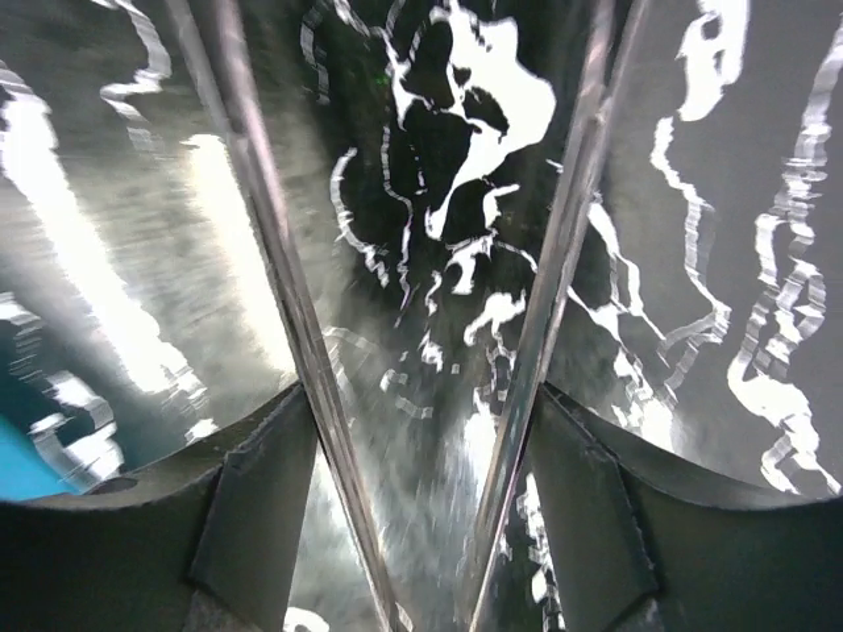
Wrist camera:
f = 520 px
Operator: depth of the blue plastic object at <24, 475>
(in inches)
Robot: About 7.3 in
